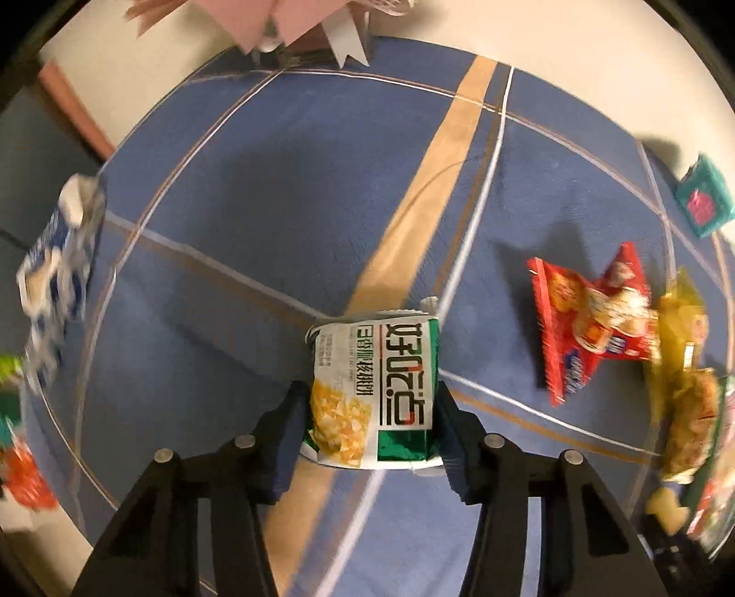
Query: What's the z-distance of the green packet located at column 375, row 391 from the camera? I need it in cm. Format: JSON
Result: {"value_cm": 10.3}
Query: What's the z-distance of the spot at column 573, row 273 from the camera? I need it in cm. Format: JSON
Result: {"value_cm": 11.8}
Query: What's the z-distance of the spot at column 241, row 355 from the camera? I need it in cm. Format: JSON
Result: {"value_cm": 13.8}
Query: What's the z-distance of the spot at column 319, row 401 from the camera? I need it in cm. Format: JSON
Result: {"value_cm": 10.5}
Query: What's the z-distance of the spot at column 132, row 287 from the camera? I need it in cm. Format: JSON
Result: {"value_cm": 15.3}
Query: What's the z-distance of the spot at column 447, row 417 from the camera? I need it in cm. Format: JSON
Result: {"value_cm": 9.0}
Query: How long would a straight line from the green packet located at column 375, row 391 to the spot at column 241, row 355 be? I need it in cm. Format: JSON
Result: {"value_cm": 7.8}
